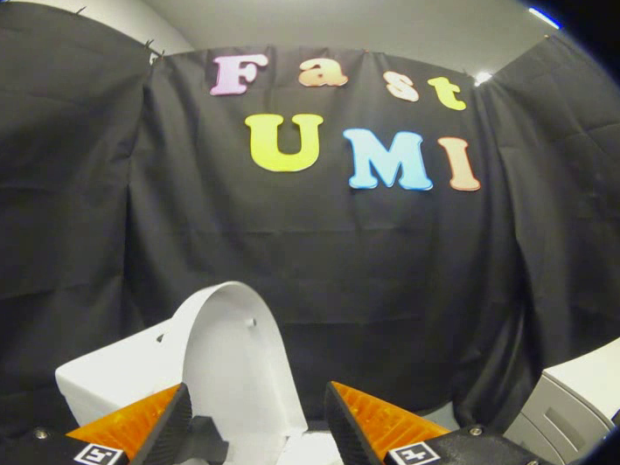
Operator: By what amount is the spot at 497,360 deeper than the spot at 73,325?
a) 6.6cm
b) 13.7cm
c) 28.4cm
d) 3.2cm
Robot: c)
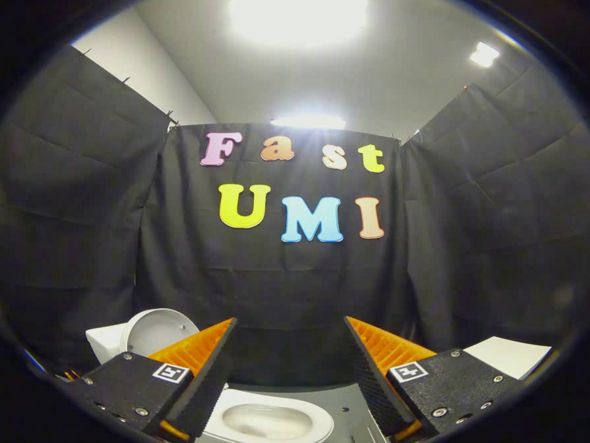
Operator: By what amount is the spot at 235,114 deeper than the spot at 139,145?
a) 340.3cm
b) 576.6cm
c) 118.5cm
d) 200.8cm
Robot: d)
